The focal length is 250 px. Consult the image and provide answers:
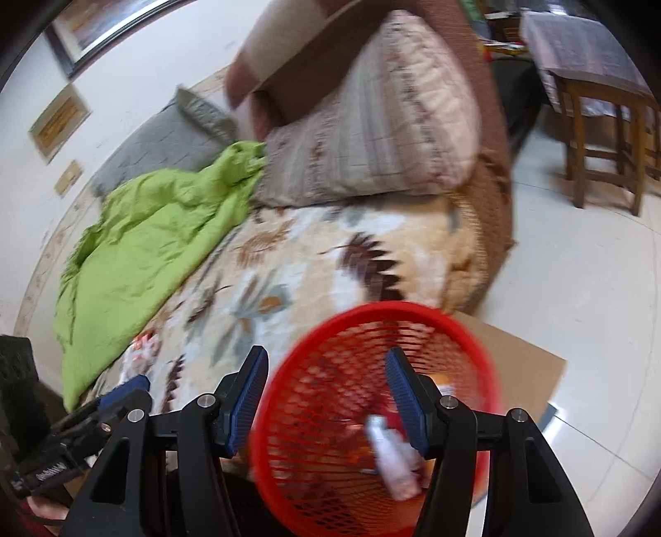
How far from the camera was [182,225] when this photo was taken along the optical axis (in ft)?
2.343

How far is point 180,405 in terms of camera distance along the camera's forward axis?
11.92 inches

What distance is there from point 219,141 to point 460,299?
39.41 inches

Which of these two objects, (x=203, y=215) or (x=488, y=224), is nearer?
(x=488, y=224)

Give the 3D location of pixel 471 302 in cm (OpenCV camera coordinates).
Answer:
(25.3, 2.9, 39.1)

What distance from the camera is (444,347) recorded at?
18.5cm

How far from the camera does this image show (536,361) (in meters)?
0.234

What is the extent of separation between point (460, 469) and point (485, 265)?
399mm

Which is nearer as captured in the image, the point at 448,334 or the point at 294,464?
the point at 448,334

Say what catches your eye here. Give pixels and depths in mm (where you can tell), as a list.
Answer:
- striped pillow [372,136]: 296 mm
- leaf-patterned blanket [288,264]: 383 mm
- green cloth [156,231]: 711 mm
- red mesh basket [372,404]
- wooden stool [607,140]

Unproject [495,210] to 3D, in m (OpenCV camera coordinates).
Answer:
(0.275, -0.123, 0.332)

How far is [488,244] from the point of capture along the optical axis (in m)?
0.344

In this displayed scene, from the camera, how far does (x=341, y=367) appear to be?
26.6 cm

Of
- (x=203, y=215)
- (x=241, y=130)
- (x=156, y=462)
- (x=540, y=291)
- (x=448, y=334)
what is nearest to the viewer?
(x=156, y=462)

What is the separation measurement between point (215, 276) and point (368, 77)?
1.676ft

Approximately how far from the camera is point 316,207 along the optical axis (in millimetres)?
479

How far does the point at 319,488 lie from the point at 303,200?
19.29 inches

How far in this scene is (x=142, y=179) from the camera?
68.7 centimetres
